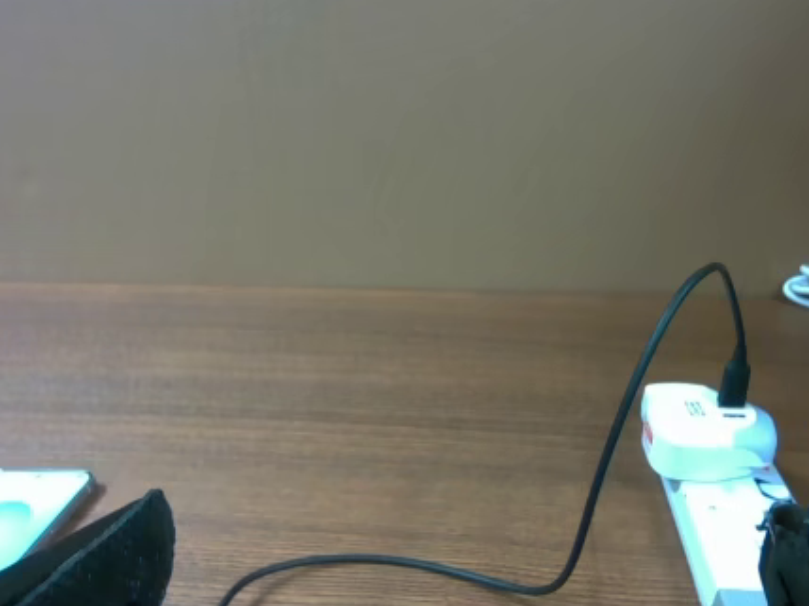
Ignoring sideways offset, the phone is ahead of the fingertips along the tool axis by 19 cm.
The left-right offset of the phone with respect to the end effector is 26 cm left.
